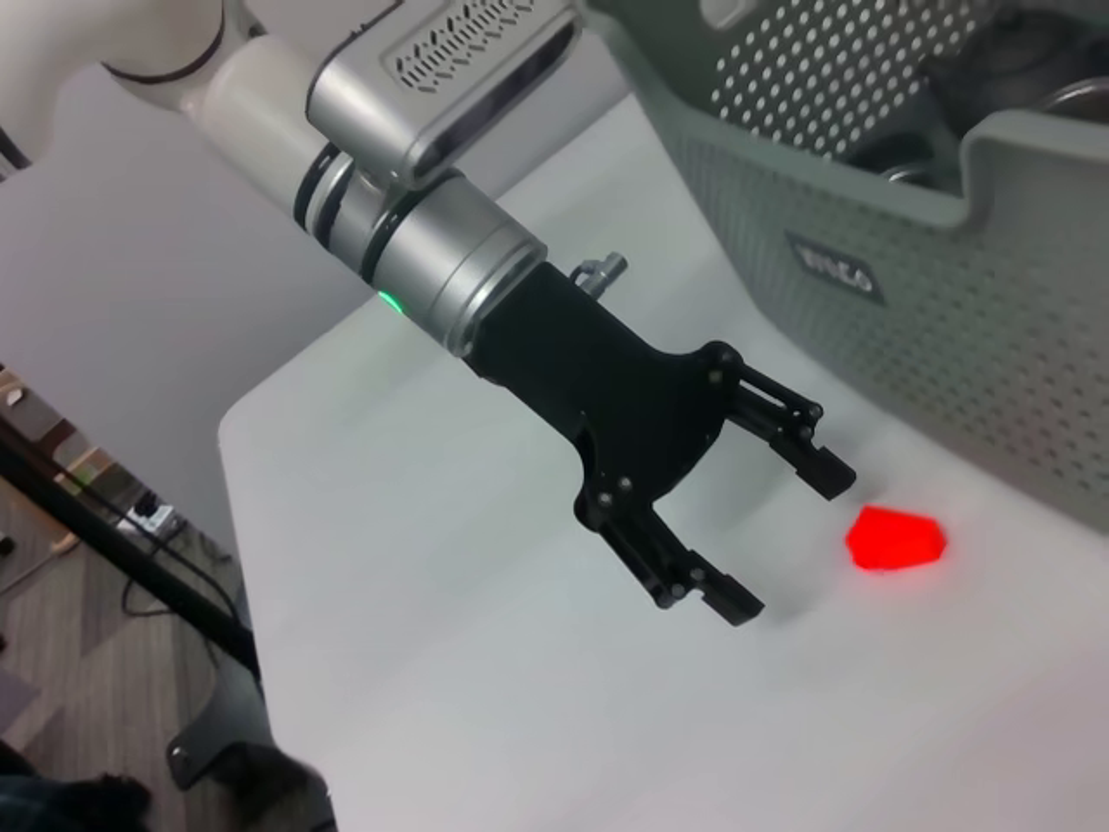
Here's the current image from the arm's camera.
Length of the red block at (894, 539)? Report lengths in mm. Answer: Best guess, 38 mm.
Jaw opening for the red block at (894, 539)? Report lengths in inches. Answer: Something like 1.0 in.
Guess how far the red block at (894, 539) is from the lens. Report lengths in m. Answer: Roughly 0.411 m from the viewpoint.
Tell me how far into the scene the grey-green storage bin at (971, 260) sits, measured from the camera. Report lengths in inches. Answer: I'd estimate 12.3 in.
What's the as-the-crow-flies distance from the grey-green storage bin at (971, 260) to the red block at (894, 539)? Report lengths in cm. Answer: About 13.6 cm, straight-line.
